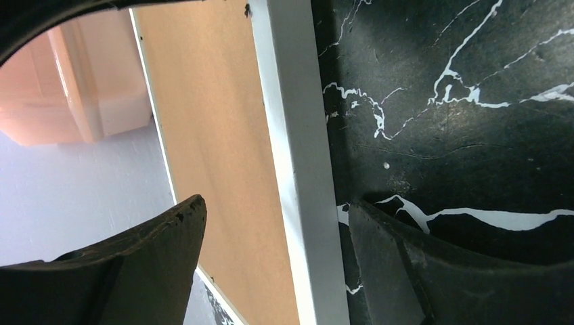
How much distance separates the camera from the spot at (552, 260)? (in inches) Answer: Relative to the camera, the spot at (552, 260) sits at a depth of 3.4 in.
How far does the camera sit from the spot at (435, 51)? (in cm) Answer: The spot at (435, 51) is at a depth of 9.9 cm.
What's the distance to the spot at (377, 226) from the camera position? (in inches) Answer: The camera sees the spot at (377, 226) at a depth of 4.2 in.
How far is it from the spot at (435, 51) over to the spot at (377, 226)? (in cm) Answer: distance from the spot at (435, 51) to the spot at (377, 226) is roughly 6.4 cm
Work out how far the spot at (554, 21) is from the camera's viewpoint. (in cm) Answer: The distance from the camera to the spot at (554, 21) is 7.4 cm.
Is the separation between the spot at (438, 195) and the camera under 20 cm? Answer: Yep
